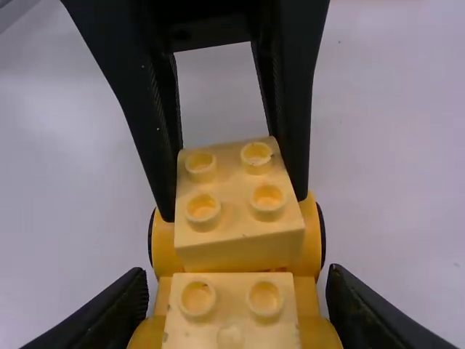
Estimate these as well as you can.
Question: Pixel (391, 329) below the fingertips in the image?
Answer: yes

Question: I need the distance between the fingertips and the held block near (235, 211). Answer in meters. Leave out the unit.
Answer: 0.034

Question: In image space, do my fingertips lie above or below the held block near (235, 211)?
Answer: below

